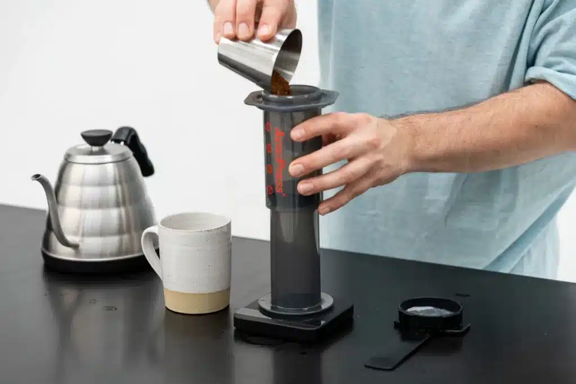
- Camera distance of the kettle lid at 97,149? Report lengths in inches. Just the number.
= 76.3
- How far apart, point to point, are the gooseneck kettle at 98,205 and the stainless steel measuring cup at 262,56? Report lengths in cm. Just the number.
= 37.4
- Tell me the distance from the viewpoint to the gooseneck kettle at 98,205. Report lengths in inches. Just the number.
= 74.6
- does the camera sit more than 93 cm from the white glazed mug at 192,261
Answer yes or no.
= yes
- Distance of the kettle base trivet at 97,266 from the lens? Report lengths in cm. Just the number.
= 189.0
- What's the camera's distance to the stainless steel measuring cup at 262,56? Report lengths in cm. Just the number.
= 167.2
